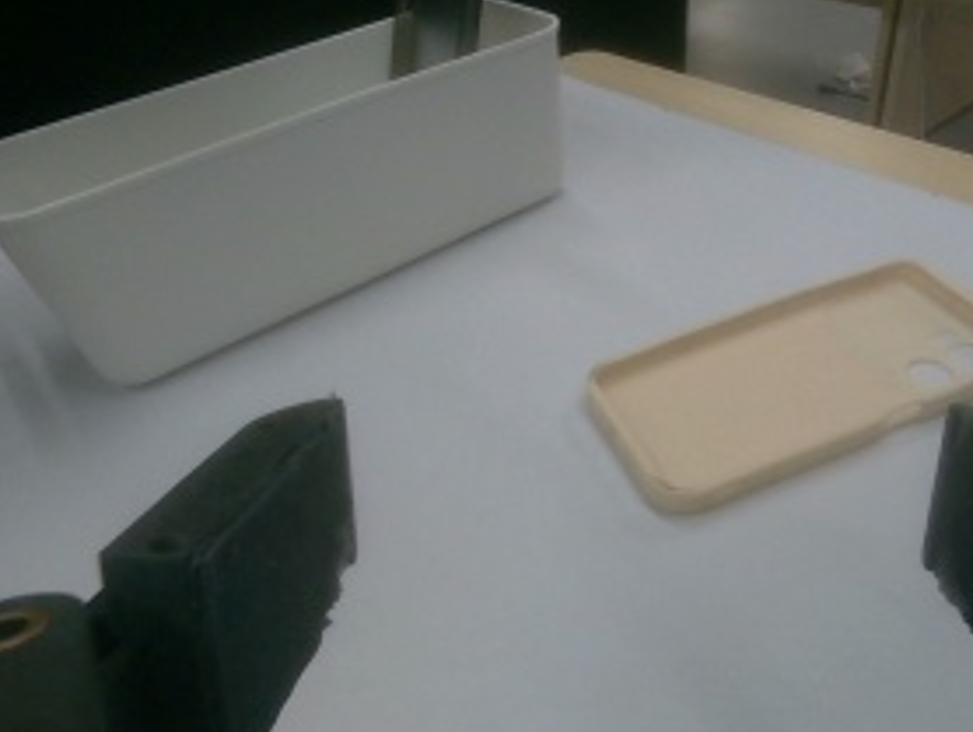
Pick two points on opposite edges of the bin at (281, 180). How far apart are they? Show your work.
Actual size ≈ 26.5 cm
Edge pixels: (25, 282), (558, 49)
Size in the image = √((558 - 25)² + (282 - 49)²) = 582 px
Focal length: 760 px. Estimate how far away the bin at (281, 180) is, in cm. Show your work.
Distance from the camera = focal length × actual size / size in the image = 760 × 26.5 / 582 = 34.6 cm
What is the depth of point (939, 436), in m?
0.284
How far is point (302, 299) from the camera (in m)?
0.373
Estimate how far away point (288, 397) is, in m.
0.336
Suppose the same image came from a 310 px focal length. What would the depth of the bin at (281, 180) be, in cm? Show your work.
Distance from the camera = focal length × actual size / size in the image = 310 × 26.5 / 582 = 14.1 cm
